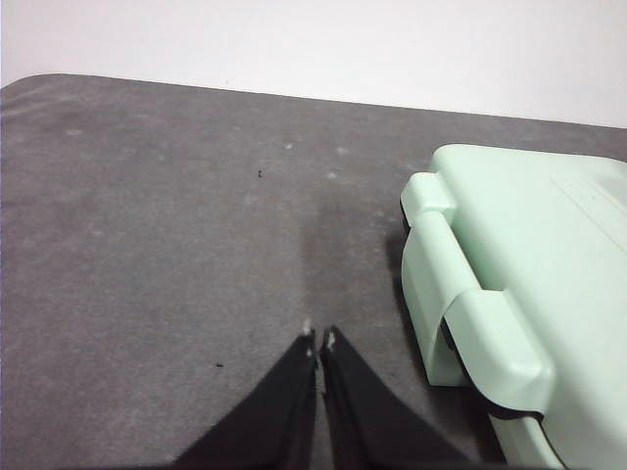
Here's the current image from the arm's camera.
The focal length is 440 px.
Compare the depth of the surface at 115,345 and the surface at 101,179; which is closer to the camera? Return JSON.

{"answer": "surface at 115,345"}

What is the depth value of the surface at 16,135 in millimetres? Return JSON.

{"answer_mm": 456}

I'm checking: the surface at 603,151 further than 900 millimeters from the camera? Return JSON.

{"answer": false}

